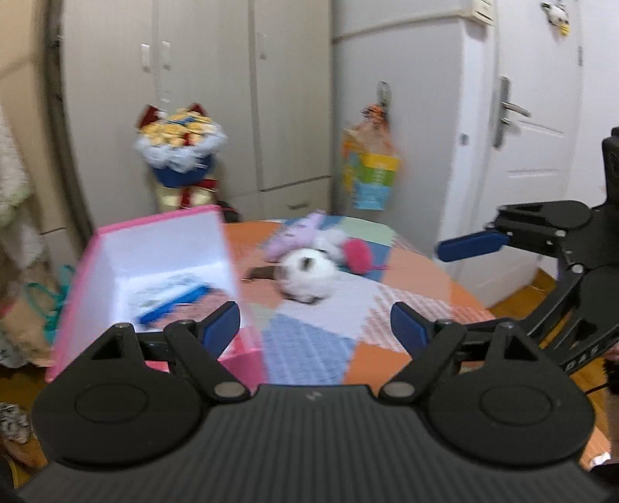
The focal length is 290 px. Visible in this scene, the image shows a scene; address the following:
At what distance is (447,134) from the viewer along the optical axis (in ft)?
2.303

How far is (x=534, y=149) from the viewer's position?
821 millimetres

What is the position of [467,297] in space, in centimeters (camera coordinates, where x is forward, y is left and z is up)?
(42.3, -25.7, -9.8)

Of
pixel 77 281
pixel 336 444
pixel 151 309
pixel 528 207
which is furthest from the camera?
pixel 151 309

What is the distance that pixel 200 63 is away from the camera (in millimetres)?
830

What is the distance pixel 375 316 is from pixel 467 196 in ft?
1.981

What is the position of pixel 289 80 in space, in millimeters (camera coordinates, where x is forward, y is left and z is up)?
(1032, 91, 630)

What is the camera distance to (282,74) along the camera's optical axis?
1.005 metres

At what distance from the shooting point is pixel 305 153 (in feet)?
4.026

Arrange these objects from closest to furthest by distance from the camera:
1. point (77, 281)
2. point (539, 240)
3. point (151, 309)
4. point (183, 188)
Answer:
point (539, 240) < point (77, 281) < point (151, 309) < point (183, 188)

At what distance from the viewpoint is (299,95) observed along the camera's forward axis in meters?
1.083

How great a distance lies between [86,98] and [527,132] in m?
1.530

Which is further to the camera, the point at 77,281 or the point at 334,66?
the point at 334,66

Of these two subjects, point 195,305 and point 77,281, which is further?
point 195,305

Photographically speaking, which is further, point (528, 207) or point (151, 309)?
point (151, 309)

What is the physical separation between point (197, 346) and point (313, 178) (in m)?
1.267

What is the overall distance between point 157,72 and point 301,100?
1.935 feet

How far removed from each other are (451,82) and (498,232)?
655 mm

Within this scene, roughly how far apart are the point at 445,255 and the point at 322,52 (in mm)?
1147

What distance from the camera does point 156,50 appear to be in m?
0.724

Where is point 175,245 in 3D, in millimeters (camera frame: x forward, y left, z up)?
(439, 224, -10)

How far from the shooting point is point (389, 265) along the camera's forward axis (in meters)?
0.501

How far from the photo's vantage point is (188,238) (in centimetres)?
44.2
